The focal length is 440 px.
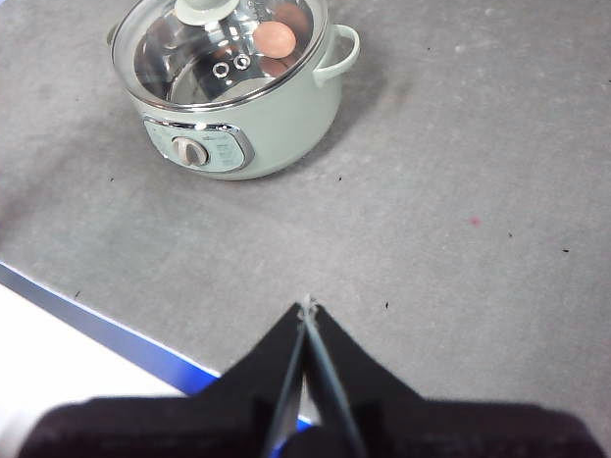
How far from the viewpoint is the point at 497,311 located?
1.375 feet

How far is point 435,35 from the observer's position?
1.983ft

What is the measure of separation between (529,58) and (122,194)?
54.2cm

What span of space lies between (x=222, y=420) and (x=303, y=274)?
417 mm

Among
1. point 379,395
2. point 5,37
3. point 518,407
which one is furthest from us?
point 5,37

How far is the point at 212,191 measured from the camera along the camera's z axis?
1.776 feet

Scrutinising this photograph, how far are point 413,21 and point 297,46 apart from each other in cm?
20.7

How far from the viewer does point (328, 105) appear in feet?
1.62

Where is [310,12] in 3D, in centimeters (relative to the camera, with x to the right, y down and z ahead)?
(0.5, -23.5, 48.0)

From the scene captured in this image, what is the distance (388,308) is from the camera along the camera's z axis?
0.44 metres

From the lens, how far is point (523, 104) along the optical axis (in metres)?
0.53

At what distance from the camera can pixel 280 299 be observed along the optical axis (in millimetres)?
462

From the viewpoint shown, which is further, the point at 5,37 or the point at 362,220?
the point at 5,37

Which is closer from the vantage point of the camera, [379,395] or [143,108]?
[379,395]

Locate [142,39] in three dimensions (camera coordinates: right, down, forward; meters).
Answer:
(-0.183, -0.213, 0.501)

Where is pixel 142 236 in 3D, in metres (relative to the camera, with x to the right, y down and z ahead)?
(-0.192, 0.009, 0.526)

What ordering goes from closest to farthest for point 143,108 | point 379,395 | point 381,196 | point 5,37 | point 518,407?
point 518,407 → point 379,395 → point 143,108 → point 381,196 → point 5,37

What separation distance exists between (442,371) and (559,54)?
1.401 feet

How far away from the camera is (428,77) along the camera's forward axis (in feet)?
1.88

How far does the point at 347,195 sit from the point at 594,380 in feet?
0.96

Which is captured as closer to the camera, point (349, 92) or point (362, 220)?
point (362, 220)

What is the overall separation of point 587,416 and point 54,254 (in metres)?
0.57

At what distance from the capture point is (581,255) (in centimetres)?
43.1
